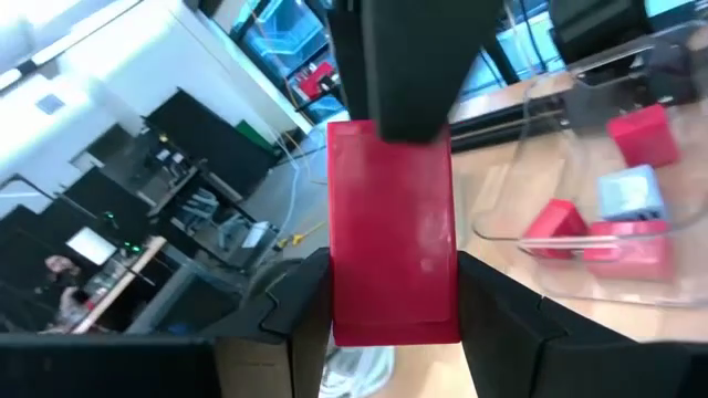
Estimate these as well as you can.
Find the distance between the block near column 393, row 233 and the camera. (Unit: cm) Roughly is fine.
Depth: 10 cm.
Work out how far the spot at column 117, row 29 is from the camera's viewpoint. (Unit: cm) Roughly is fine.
Roughly 399 cm.
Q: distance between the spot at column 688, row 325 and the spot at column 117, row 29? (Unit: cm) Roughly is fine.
About 517 cm, straight-line.
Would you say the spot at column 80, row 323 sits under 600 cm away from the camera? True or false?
true
